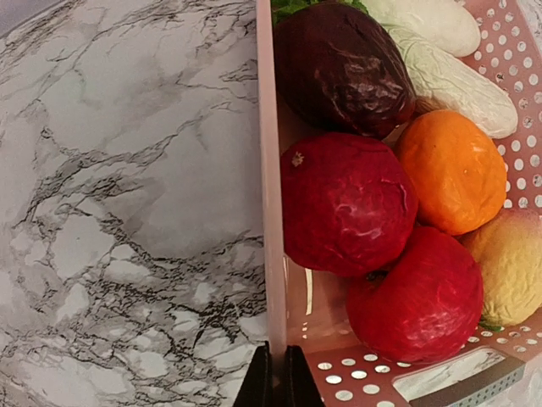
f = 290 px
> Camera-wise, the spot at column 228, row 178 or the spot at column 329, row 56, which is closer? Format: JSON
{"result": "spot at column 329, row 56"}
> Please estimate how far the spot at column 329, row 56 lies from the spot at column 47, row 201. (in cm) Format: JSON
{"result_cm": 21}
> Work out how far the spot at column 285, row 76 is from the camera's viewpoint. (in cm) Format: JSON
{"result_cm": 12}
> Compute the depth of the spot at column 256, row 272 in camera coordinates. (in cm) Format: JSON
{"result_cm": 18}
